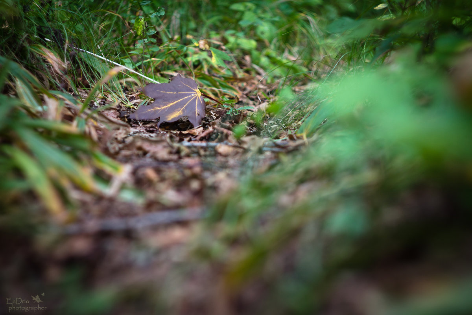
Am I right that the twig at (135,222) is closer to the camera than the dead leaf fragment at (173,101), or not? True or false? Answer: True
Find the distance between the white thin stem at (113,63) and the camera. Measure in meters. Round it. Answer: I'd say 0.53 m.
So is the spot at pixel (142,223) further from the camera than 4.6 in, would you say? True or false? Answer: True
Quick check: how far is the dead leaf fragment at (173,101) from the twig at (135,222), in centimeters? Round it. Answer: 25 cm or so.
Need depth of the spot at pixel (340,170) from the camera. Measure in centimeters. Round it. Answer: The depth is 28 cm.
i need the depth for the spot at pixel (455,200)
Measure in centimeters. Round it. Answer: 23 cm.
